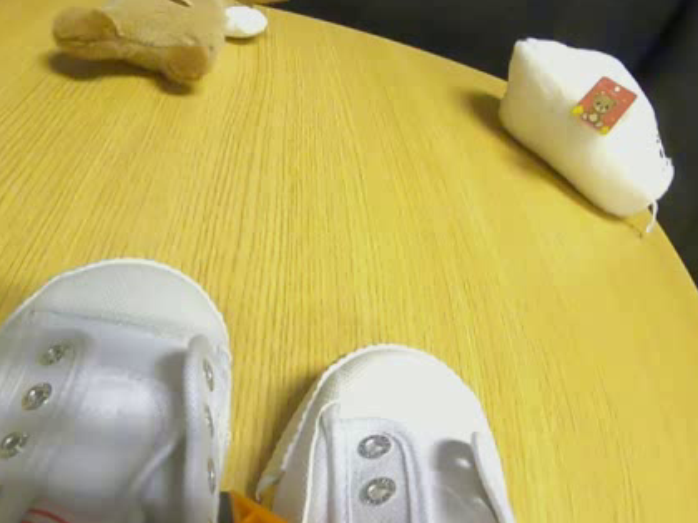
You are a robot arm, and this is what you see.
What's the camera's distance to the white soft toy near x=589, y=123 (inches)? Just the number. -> 15.9
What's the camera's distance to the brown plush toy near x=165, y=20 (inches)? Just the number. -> 13.1
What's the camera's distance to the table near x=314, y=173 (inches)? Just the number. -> 13.2
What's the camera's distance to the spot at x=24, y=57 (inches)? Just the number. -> 13.4
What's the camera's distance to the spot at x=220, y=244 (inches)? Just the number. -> 10.3
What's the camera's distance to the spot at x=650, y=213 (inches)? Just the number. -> 20.3
